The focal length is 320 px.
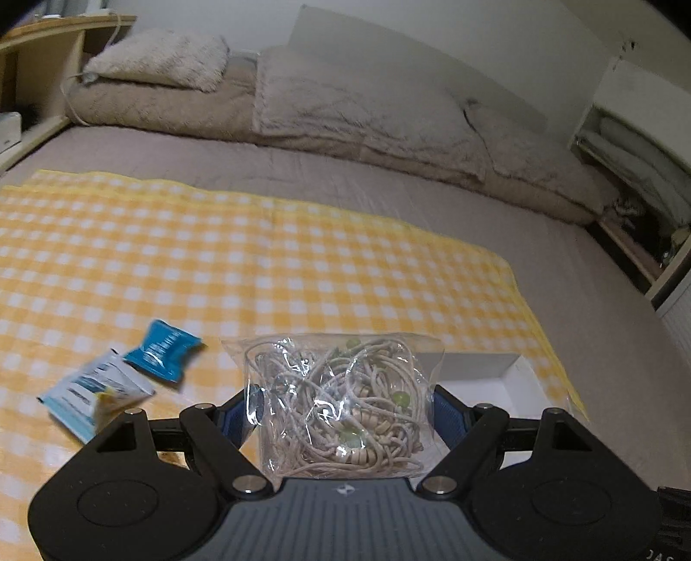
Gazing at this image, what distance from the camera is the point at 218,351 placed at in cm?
30.0

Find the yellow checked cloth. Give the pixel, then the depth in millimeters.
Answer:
(302, 259), 431 millimeters

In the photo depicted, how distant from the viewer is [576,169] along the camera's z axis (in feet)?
3.305

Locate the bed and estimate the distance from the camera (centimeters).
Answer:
(432, 190), 79.2 centimeters

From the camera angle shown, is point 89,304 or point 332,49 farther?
point 332,49

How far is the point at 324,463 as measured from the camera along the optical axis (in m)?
0.121

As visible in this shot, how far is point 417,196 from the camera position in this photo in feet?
2.364

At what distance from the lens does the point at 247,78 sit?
26.10 inches

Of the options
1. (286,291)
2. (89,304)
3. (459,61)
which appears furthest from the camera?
(459,61)

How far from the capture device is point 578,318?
59.6 cm

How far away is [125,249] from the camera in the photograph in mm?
336

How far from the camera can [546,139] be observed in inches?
41.46

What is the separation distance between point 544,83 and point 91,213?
5.414ft

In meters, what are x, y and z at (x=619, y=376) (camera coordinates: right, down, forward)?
(0.593, 0.132, 0.498)

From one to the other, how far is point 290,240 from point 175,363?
0.257 metres

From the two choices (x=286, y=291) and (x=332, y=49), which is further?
(x=332, y=49)

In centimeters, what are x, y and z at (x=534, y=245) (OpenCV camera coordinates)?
(53.4, -19.7, 78.2)

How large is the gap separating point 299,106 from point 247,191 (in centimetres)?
33.3

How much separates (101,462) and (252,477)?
40 millimetres
